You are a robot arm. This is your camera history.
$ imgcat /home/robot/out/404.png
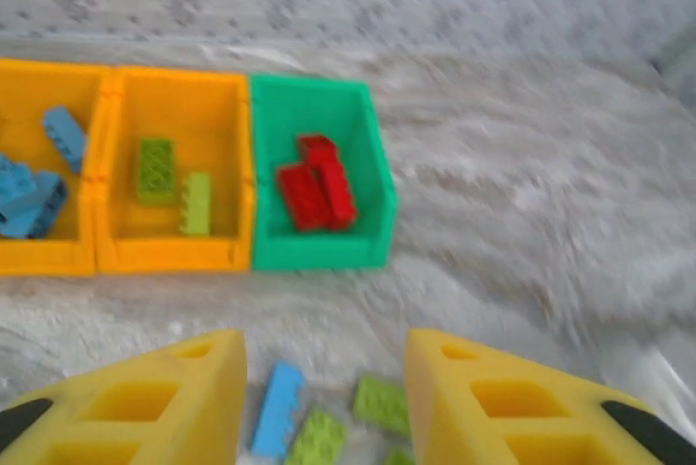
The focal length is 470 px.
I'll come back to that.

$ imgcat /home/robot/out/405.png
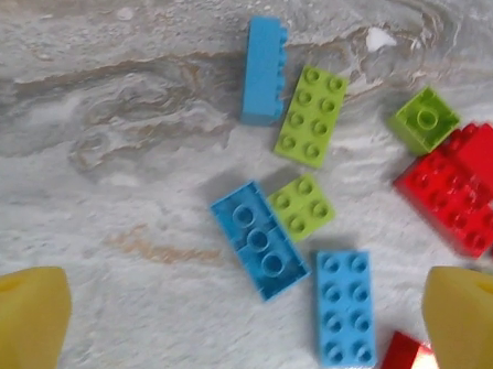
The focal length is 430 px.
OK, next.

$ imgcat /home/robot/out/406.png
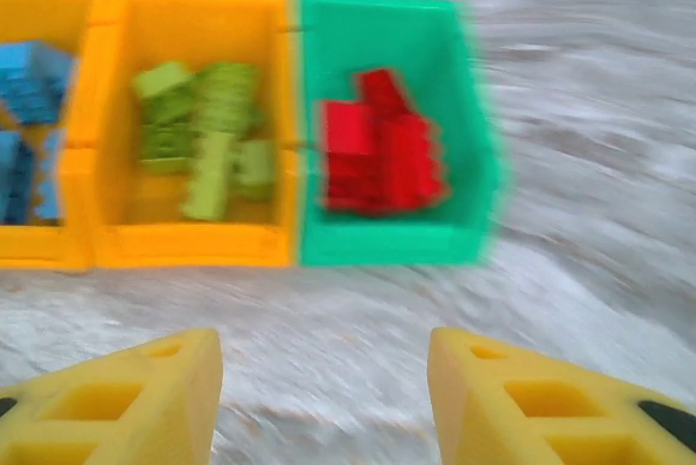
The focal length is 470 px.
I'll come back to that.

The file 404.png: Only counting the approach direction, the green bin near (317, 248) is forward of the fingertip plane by 272 mm.
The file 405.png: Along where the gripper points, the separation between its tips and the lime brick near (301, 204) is 147 mm.
